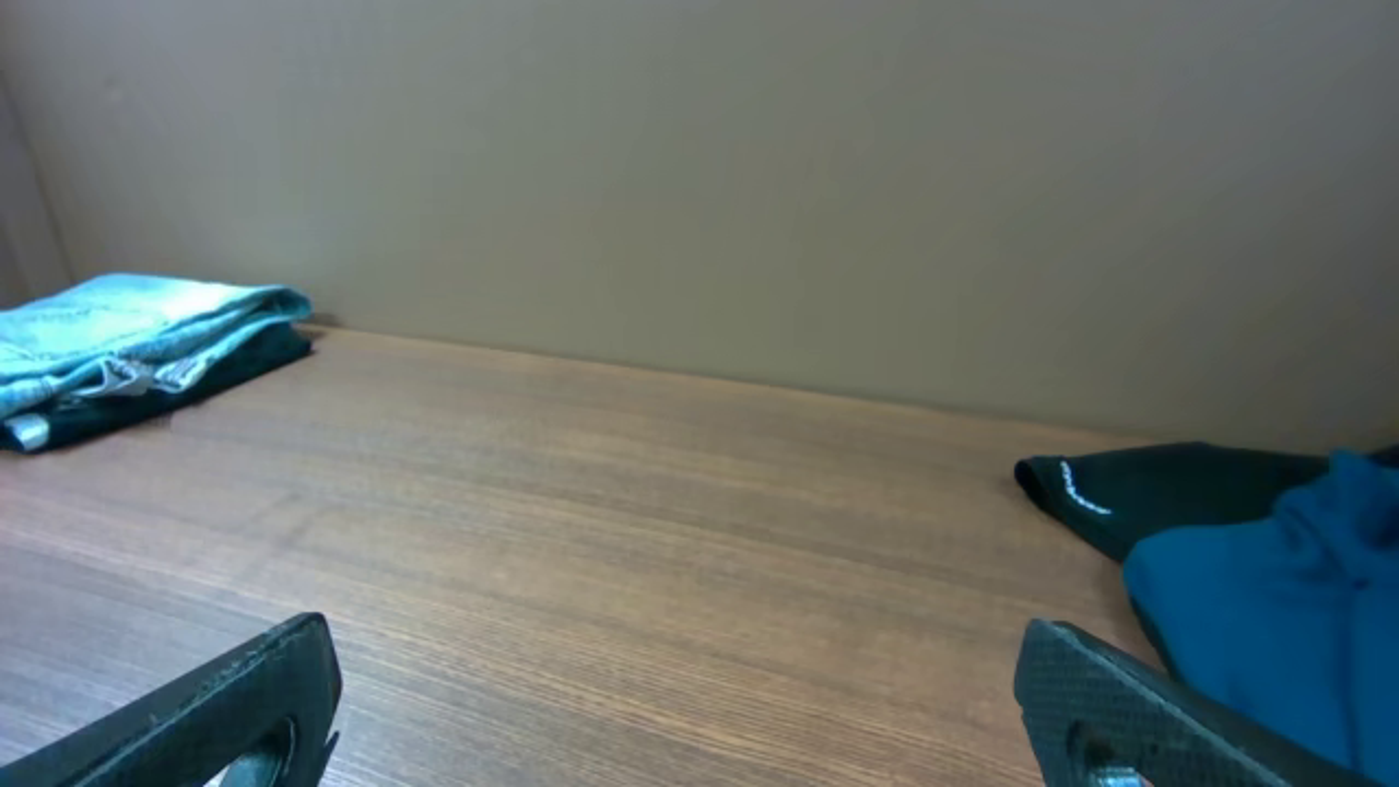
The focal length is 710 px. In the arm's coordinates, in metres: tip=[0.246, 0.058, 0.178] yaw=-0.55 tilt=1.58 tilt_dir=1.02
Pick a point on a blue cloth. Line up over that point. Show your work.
Blue cloth: at (1264, 597)
Where the gripper would land: below the picture
Gap right in the picture ≈ 0.298 m
Gap up in the picture ≈ 0.218 m
Picture right, in the arm's axes = (cos(yaw), sin(yaw)) = (cos(-0.55), sin(-0.55)) = (0.853, -0.523)
Picture up, in the arm's axes = (-sin(yaw), cos(yaw)) = (0.523, 0.853)
Move = gap right · picture right + gap up · picture up = 0.298 · (0.853, -0.523) + 0.218 · (0.523, 0.853) = (0.368, 0.030) m
Goal = tip + move = (0.246, 0.058) + (0.368, 0.030) = (0.614, 0.088) m
Length of the move = √(0.368² + 0.030²) = 0.369 m
Lined up before moving (within 0.02 m)? 0.369 ≥ 0.02, so no
